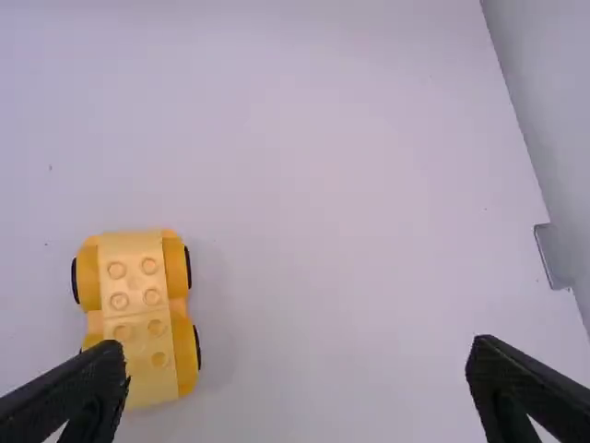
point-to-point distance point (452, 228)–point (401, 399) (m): 0.151
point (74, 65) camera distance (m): 0.241
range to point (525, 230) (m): 0.357
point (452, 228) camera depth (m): 0.322
